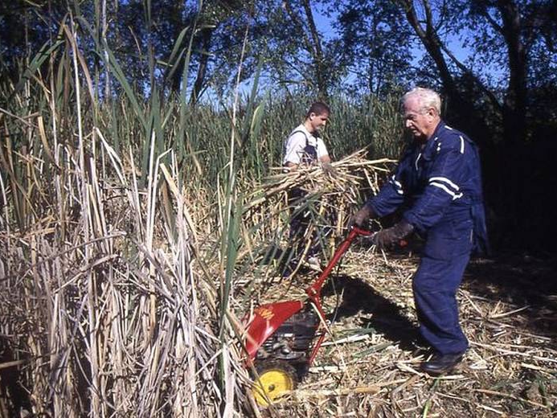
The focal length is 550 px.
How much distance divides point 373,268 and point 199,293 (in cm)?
395

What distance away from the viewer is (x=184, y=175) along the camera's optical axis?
101 inches

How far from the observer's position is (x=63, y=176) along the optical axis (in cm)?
221

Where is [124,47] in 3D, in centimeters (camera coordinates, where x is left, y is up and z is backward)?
(67, 71, -243)

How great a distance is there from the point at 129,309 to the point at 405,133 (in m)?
5.46

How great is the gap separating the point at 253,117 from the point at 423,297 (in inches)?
72.1

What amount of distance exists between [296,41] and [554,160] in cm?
1142

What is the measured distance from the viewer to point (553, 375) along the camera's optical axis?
3.46 m

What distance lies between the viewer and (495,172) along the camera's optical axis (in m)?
7.35

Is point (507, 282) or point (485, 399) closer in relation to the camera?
point (485, 399)

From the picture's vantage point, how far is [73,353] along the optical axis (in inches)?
88.2

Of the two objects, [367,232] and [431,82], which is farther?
[431,82]

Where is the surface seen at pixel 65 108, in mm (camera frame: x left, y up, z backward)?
(844, 397, -2197)

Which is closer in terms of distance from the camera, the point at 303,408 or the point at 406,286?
the point at 303,408

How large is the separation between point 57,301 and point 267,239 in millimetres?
1150

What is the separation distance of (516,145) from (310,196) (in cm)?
540

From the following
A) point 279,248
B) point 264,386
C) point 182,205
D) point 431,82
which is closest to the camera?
point 182,205

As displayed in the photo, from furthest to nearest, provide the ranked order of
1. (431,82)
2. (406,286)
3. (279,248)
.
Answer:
(431,82)
(406,286)
(279,248)

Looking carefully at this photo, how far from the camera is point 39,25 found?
9.44 ft

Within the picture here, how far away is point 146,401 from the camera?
6.89 ft

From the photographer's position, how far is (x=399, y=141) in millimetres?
7071

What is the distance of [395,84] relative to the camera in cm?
1496

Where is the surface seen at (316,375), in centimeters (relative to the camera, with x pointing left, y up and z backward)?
(-24, -105, -350)
